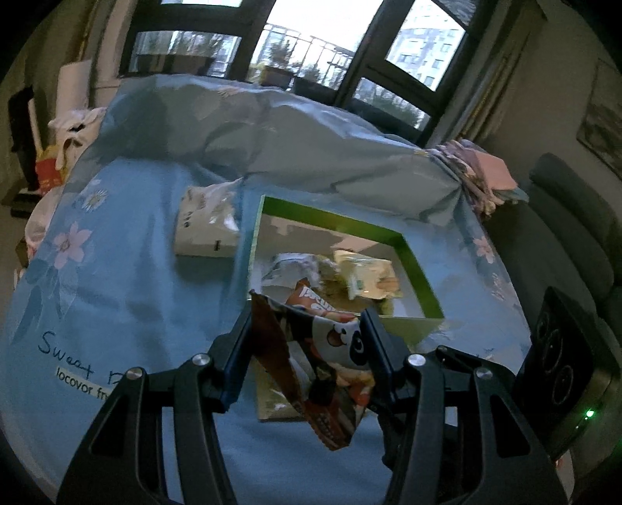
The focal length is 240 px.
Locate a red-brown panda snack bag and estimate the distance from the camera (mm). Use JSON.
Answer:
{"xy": [323, 350], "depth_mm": 102}

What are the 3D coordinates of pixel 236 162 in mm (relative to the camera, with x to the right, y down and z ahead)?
(-179, -218, 521)

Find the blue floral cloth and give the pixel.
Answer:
[97, 272]

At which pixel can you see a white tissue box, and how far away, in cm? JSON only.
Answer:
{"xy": [206, 229], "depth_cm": 28.8}

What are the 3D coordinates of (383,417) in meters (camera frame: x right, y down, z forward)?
(0.036, 0.082, 0.096)

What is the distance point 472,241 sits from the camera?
0.678m

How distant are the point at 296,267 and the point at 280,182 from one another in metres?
0.308

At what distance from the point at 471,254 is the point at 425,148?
1011 millimetres

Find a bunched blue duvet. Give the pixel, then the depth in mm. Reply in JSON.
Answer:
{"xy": [311, 148], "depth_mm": 570}

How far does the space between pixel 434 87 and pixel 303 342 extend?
5.398ft

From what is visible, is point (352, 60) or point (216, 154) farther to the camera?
point (352, 60)

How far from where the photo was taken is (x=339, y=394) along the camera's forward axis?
3.68 inches

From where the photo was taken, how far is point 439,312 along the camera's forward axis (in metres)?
0.301

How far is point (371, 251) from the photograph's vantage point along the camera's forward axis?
1.457ft

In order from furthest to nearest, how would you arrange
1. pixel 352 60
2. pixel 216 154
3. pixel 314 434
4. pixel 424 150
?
pixel 352 60, pixel 424 150, pixel 216 154, pixel 314 434

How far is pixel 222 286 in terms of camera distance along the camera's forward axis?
0.293 metres

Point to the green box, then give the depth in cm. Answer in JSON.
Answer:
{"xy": [420, 272], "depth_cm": 36.1}

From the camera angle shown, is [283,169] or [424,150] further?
[424,150]

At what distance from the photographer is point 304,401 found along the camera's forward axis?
0.093m

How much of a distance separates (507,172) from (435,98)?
732 millimetres

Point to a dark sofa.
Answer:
(575, 241)

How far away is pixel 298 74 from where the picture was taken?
3.312 feet

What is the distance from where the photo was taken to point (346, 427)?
0.086m
